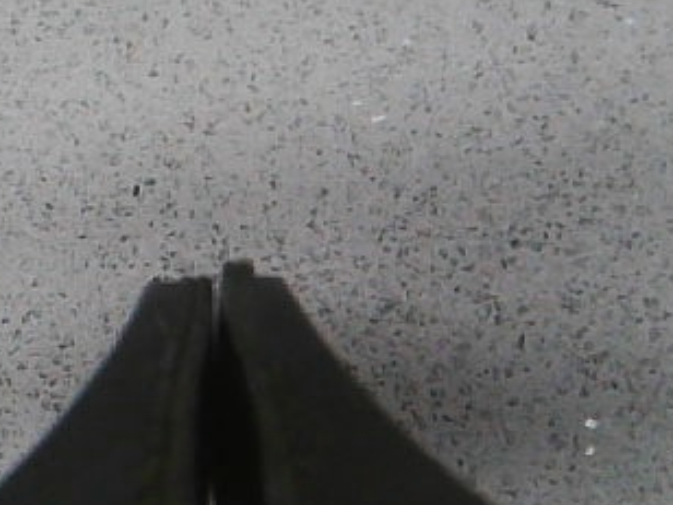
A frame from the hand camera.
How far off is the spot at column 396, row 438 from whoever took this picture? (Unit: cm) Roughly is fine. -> 9 cm
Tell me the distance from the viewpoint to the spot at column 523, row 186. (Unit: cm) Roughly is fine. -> 32 cm
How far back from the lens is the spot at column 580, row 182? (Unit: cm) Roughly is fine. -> 32 cm
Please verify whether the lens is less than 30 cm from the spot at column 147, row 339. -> Yes
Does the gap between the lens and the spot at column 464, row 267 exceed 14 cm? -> Yes
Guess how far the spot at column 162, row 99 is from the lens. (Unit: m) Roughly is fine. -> 0.33 m
